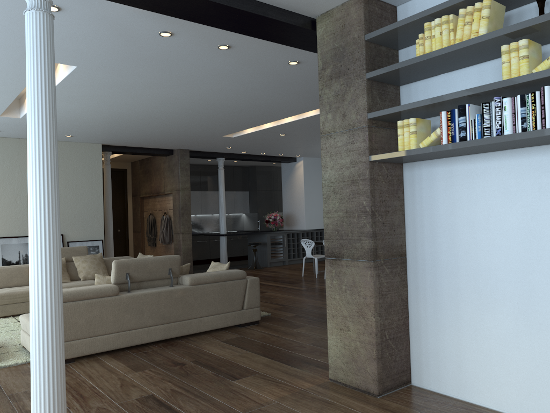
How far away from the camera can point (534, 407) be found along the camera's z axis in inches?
119

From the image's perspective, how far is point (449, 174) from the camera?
136 inches

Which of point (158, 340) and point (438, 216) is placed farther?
point (158, 340)

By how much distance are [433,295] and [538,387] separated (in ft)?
2.90

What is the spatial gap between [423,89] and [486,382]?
7.04ft

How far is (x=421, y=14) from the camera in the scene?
3.17 metres

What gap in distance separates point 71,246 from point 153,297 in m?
5.17

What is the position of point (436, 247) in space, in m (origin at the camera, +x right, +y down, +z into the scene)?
(1.21, 0.31, 3.55)

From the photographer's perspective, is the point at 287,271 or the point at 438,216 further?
the point at 287,271

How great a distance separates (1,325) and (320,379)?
15.5 ft

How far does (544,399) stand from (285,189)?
1139 centimetres

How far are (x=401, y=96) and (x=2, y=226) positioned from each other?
26.2 ft

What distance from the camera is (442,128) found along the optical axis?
3.10 m

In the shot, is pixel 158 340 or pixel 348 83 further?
pixel 158 340

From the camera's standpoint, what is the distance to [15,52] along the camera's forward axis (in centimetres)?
454

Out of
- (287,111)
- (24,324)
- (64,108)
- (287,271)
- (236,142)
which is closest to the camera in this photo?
(24,324)

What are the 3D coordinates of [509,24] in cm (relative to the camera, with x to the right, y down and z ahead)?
(153, -119, 311)

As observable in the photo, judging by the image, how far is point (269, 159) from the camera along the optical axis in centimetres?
1312

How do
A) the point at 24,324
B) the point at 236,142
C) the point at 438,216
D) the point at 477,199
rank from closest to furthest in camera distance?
the point at 477,199 < the point at 438,216 < the point at 24,324 < the point at 236,142

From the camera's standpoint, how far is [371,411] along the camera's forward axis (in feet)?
10.7

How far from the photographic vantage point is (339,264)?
149 inches

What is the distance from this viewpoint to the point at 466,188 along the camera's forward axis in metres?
3.36

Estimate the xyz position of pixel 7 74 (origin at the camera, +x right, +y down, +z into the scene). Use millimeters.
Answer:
(-2916, -1436, 5187)
